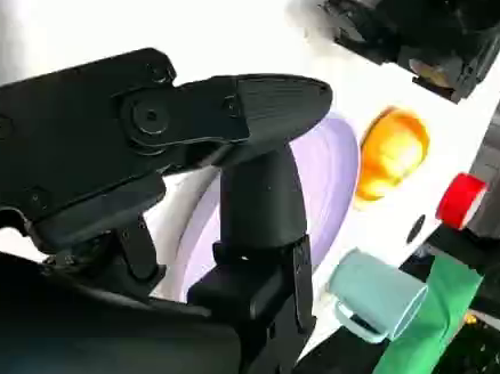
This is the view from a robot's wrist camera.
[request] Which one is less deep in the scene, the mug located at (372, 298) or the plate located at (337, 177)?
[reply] plate
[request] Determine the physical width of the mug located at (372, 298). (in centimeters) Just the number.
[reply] 11.7
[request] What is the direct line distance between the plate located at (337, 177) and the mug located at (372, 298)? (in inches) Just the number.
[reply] 7.8
